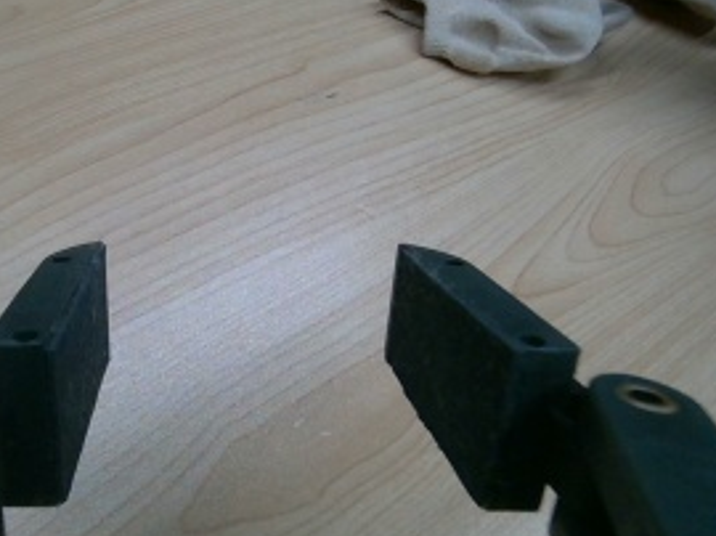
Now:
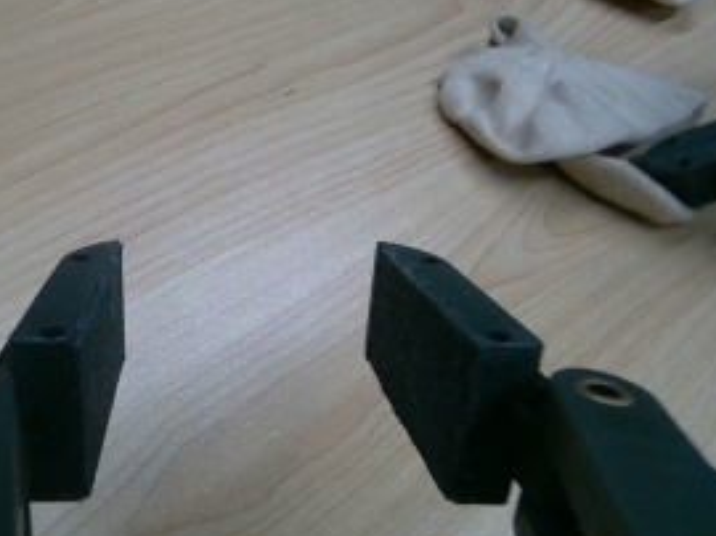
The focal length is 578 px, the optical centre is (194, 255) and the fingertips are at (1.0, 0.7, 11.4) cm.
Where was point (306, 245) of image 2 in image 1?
[351, 247]
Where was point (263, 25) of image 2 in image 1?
[304, 28]
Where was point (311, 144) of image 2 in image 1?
[354, 147]
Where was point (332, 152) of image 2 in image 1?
[375, 156]
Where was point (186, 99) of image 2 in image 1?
[229, 99]
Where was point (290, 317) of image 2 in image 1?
[337, 318]
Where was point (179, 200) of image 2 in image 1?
[224, 199]
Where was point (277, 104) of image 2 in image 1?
[319, 107]
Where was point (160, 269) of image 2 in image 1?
[207, 267]
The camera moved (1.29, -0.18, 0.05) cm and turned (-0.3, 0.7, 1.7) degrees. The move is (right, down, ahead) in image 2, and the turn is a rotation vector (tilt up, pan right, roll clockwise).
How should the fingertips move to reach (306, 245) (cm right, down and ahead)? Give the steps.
Match in image 1: (351, 247)
Lens distortion: small
Without the rotation = (351, 247) rotated by (0.3, -0.7, -1.7) degrees = (343, 239)
Shift in x = 343 − 306 = 37 px
Pixels from centre = 343 − 194 = 149 px
Depth = (focal length × move right − pixels from centre × move ahead) / shift = (578 × 1.29 − 149 × 0.05) / 37 = (745.62 − 7.45) / 37 = 738.17 / 37 = 20.0 cm
Right of the camera = (x − centre x) × depth / focal length = (306 − 194) × 20.0 / 578 = 3.9 cm
Down from the camera = (y − centre y) × depth / focal length = (245 − 255) × 20.0 / 578 = -0.3 cm
From the fingertips = (right, down, depth) − fingertips = (3.9, -0.3, 20.0) − (1.0, 0.7, 11.4) = (2.9, -1.0, 8.6) cm
Between the fingers? no
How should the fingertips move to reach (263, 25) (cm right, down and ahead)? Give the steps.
Match in image 1: (304, 28)
Lens distortion: small
Without the rotation = (304, 28) rotated by (0.3, -0.7, -1.7) degrees = (290, 22)
Shift in x = 290 − 263 = 27 px
Pixels from centre = 290 − 194 = 96 px
Depth = (focal length × move right − pixels from centre × move ahead) / shift = (578 × 1.29 − 96 × 0.05) / 27 = (745.62 − 4.8) / 27 = 740.82 / 27 = 27.4 cm
Right of the camera = (x − centre x) × depth / focal length = (263 − 194) × 27.4 / 578 = 3.3 cm
Down from the camera = (y − centre y) × depth / focal length = (25 − 255) × 27.4 / 578 = -10.9 cm
From the fingertips = (right, down, depth) − fingertips = (3.3, -10.9, 27.4) − (1.0, 0.7, 11.4) = (2.3, -11.6, 16.0) cm
Between the fingers? no
